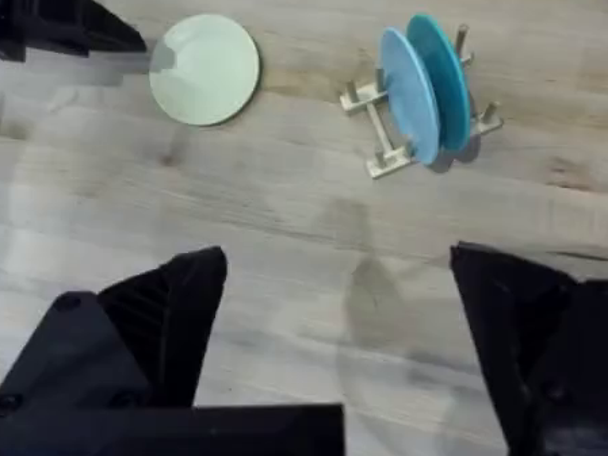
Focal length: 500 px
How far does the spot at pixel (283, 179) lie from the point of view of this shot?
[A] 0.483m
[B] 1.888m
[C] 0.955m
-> [A]
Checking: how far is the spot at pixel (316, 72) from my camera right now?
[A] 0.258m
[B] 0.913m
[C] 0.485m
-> [C]
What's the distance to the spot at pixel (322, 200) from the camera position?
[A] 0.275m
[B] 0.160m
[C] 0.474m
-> [C]
